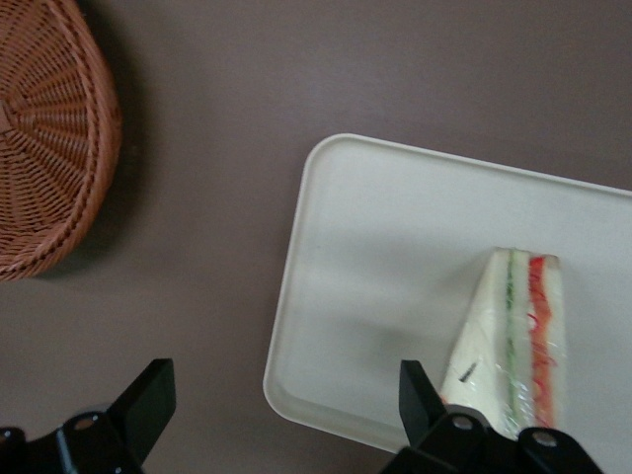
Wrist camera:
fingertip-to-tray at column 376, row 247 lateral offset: 6.2 cm to the right
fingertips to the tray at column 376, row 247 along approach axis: 16.5 cm
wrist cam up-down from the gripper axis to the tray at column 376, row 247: 2.1 cm up
